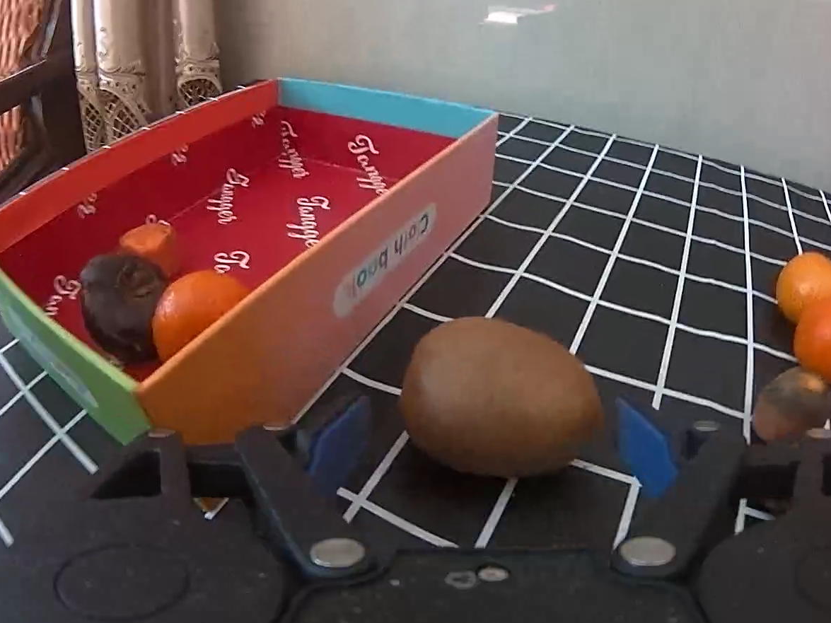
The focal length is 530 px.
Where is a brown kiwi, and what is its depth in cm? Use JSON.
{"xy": [498, 397], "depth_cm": 12.5}
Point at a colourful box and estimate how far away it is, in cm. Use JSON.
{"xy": [393, 249], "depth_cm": 20.5}
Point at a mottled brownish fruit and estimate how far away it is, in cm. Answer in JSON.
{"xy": [793, 404], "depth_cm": 16.2}
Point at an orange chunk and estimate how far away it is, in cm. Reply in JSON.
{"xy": [148, 242], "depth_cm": 20.5}
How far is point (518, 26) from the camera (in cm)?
46.0
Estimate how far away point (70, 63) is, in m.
0.50
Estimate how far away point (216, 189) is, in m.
0.29
